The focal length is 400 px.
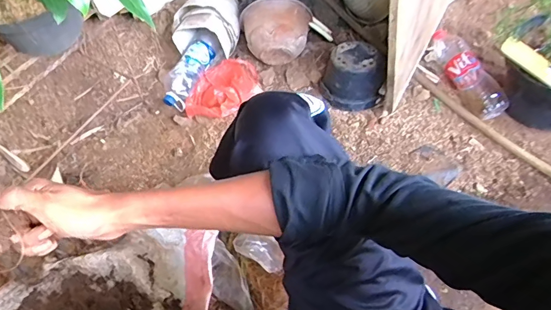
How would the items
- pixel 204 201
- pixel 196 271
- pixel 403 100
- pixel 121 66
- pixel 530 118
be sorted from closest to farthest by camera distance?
pixel 204 201, pixel 196 271, pixel 530 118, pixel 403 100, pixel 121 66

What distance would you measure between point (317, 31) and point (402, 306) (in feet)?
3.206

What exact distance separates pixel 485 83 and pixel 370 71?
1.115 ft

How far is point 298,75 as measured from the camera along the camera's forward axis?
1.210m

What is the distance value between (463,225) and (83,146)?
106.3 cm

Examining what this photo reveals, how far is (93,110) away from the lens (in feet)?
3.966

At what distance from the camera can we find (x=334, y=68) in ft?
3.617

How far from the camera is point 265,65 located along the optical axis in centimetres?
127.0

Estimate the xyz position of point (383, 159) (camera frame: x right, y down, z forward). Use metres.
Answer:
(0.276, 0.011, 1.015)

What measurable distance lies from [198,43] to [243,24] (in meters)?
0.153

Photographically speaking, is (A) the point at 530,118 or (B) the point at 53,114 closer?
(A) the point at 530,118

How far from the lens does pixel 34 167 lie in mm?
1094

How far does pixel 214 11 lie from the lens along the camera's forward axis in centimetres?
117.5

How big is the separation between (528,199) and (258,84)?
0.767m

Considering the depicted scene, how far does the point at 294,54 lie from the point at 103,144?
2.033ft

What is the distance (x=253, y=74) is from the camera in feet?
4.006

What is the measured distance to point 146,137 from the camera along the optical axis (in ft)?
3.750

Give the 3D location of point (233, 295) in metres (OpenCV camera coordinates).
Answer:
(-0.088, 0.295, 0.835)

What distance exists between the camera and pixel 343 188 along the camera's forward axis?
1.293 feet

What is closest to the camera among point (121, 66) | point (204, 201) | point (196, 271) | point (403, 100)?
point (204, 201)

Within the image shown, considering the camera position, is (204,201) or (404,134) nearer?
(204,201)

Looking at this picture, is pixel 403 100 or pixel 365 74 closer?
pixel 365 74

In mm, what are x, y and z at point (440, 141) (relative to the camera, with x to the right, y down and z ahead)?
(438, -37, 1055)
